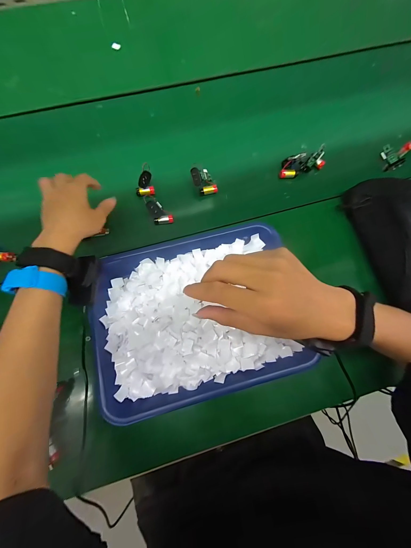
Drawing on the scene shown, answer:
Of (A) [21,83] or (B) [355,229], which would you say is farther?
(A) [21,83]

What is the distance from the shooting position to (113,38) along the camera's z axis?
54.9 centimetres

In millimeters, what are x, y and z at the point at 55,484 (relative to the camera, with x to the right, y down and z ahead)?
(-204, 288, 290)

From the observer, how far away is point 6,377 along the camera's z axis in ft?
0.668

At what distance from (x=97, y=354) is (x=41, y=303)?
0.111 meters

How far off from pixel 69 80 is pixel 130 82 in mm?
158

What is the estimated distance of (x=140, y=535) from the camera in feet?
1.163

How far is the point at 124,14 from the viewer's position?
1.850ft

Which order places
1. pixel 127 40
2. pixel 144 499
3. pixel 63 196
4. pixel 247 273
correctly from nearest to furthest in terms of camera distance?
1. pixel 247 273
2. pixel 63 196
3. pixel 144 499
4. pixel 127 40

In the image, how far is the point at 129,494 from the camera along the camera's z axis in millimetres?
396

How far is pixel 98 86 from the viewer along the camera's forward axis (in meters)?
0.569

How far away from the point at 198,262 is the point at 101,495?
16.51 inches

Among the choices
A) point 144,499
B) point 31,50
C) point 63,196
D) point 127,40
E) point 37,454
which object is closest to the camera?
point 37,454

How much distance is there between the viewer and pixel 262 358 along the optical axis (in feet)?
1.065

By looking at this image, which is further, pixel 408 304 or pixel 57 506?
pixel 408 304

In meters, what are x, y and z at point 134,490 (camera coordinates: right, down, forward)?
(-0.134, 0.412, 0.404)

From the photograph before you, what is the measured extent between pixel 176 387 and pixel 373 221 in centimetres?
44.6

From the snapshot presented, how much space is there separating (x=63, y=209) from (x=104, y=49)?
0.556 metres

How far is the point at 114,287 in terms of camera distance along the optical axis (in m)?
0.370

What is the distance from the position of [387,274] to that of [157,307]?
0.402 m

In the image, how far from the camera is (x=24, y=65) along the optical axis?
478 mm

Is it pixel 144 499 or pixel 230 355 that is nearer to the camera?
pixel 230 355

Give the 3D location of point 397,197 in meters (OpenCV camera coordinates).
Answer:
(0.334, -0.133, 0.370)
